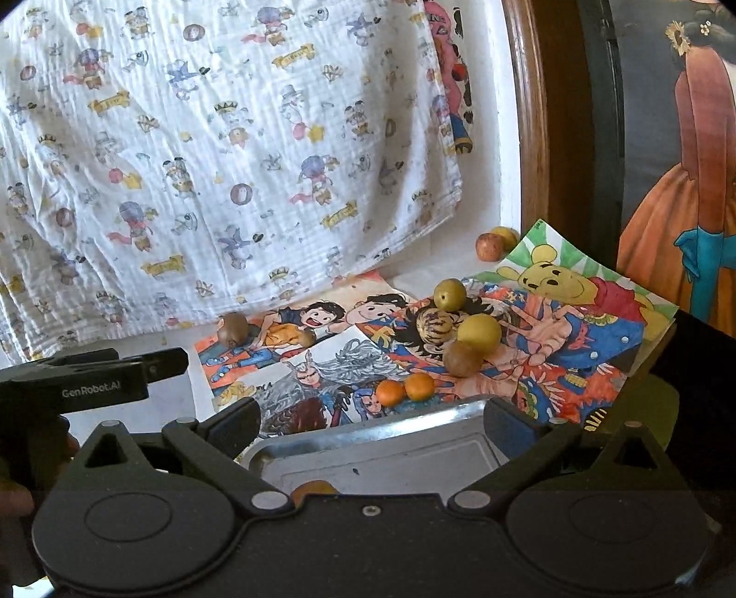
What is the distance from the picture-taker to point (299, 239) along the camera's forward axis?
1.868ft

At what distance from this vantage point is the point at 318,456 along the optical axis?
34.3 centimetres

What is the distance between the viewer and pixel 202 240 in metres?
0.501

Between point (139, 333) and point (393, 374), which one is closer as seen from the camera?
point (393, 374)

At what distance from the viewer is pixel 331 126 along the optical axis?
51.6 centimetres

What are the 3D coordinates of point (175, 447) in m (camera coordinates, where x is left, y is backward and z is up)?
(0.047, -0.069, -0.035)

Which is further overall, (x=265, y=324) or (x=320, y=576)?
(x=265, y=324)

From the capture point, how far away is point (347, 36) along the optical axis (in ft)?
1.518

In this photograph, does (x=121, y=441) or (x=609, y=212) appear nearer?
(x=121, y=441)

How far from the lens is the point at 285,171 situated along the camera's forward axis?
0.516 m

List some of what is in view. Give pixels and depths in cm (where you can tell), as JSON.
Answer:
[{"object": "apple", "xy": [489, 246], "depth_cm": 72.0}, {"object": "cartoon posters", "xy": [321, 368], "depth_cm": 48.1}, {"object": "brown round fruit", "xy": [233, 329], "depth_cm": 53.6}, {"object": "yellow-orange fruit", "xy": [314, 486]}, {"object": "cartoon-printed cloth", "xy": [229, 160], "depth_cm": 47.1}, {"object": "green stool", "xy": [654, 405], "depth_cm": 56.9}]

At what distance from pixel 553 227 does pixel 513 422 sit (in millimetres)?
738

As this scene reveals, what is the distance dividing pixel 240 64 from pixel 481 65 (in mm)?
523

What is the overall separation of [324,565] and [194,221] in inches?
21.36

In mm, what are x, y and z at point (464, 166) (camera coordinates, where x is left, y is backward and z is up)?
(-212, -709, 295)

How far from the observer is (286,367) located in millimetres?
490

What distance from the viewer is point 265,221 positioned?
532 millimetres

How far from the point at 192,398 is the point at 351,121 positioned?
50.6cm
